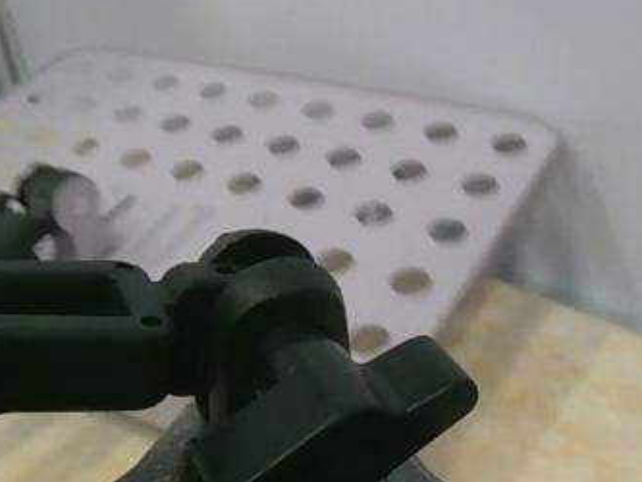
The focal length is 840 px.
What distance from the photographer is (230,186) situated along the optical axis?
0.496 m

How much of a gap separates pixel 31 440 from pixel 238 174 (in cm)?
19.2

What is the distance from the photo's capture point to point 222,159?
521 millimetres

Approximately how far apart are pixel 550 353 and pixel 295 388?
1.254 feet

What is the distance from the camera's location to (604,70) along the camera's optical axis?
0.457m

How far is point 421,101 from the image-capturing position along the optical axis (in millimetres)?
541

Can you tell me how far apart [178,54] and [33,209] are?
306 millimetres

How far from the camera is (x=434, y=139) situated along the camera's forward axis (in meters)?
0.505

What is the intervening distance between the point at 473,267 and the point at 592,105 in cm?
13.3

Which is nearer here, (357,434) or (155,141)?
(357,434)

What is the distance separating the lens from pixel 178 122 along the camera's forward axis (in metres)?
0.567

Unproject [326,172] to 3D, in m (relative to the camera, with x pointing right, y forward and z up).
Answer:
(0.003, 0.494, 0.039)

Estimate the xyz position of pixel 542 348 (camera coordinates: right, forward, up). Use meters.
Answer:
(0.123, 0.461, -0.060)

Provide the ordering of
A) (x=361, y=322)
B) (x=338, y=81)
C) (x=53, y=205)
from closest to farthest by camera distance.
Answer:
(x=361, y=322), (x=53, y=205), (x=338, y=81)

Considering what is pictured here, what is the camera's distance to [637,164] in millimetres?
466

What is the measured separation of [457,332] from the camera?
48.0cm

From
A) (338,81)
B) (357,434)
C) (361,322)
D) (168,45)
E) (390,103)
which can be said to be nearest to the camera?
(357,434)

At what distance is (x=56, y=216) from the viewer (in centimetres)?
42.0

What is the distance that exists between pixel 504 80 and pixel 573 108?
1.84 inches

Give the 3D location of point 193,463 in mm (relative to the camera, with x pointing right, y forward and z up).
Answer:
(-17, 107, -29)

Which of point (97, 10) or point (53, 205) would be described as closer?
point (53, 205)

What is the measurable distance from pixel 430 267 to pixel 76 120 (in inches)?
11.96

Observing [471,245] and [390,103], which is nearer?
[471,245]
